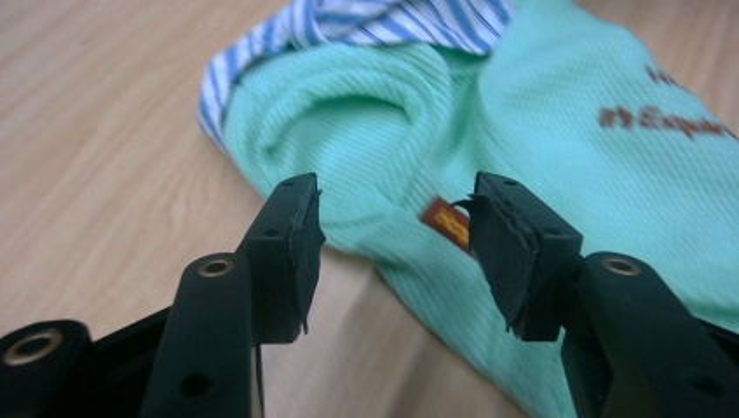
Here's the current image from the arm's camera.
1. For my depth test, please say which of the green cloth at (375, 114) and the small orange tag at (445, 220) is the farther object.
green cloth
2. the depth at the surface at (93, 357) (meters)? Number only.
0.058
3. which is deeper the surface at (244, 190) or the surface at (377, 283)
surface at (244, 190)
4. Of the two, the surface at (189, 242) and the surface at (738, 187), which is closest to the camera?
surface at (738, 187)
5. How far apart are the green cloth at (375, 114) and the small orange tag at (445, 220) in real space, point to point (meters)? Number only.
0.052
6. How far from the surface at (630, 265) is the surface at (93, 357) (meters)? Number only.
0.091
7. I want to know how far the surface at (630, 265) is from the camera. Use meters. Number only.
0.068
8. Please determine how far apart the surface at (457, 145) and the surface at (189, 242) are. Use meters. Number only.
0.107
